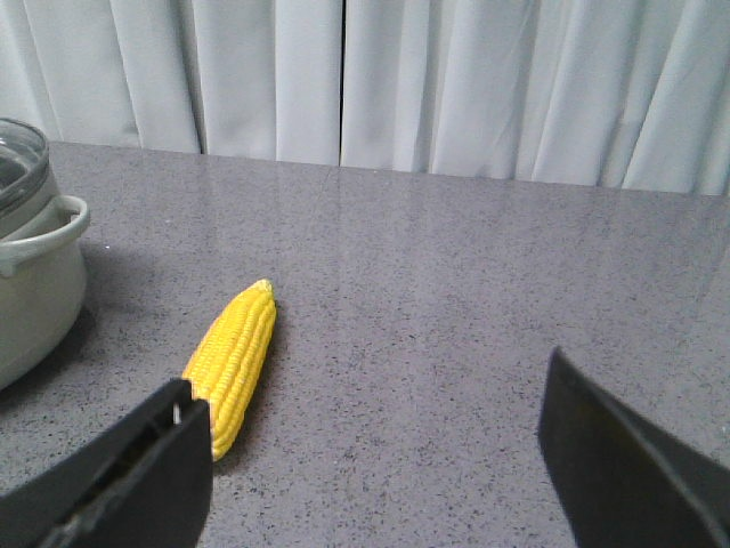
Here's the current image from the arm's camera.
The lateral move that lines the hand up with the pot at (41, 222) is 0.218 meters left.
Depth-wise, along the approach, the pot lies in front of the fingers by 0.263 meters.
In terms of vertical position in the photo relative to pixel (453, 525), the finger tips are further up.
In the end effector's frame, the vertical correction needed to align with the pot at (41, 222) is 0.037 meters down.
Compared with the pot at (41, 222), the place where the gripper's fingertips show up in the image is lower.
